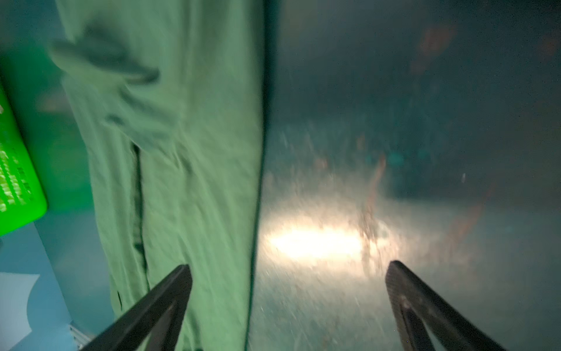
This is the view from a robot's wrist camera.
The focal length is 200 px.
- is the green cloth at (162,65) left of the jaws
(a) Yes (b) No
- (a)
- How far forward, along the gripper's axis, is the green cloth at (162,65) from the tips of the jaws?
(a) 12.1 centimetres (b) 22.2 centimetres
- (a)
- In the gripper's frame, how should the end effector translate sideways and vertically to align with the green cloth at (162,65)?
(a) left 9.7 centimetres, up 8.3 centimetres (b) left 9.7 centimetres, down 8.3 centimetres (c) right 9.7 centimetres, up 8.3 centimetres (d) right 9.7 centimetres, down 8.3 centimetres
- (a)
